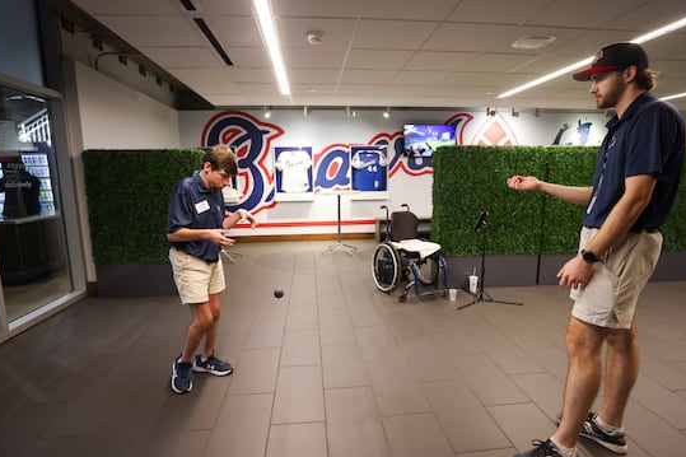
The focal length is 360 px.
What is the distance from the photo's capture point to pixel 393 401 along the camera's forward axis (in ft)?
7.09

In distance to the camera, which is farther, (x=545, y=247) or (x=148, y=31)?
(x=545, y=247)

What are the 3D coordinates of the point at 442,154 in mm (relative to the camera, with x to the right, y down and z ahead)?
(1154, -854, 4176)

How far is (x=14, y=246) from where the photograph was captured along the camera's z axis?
4.23 meters

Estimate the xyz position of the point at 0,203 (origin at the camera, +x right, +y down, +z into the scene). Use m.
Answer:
(-3.47, -0.26, 3.70)

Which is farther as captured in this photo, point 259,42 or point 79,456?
point 259,42

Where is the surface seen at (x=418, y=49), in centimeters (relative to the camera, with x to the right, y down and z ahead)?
(79, -188, 380)

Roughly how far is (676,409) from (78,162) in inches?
213

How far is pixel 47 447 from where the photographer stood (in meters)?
1.84

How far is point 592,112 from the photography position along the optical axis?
7.81 meters

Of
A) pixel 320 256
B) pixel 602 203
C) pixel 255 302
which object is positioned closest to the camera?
pixel 602 203

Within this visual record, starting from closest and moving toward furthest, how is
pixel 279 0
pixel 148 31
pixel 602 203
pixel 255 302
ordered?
pixel 602 203 < pixel 279 0 < pixel 148 31 < pixel 255 302

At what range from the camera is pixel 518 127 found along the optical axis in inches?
306

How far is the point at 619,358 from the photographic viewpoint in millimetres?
1613

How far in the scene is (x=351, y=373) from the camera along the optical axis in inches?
98.0

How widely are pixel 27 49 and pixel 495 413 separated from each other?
5023mm

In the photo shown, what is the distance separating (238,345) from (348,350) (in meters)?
0.90

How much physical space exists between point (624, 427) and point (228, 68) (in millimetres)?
4897

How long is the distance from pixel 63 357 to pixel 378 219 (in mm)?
5452

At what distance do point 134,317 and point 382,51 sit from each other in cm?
372

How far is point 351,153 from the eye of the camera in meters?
7.43

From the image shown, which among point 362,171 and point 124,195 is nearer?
point 124,195

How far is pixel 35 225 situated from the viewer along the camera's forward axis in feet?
14.5
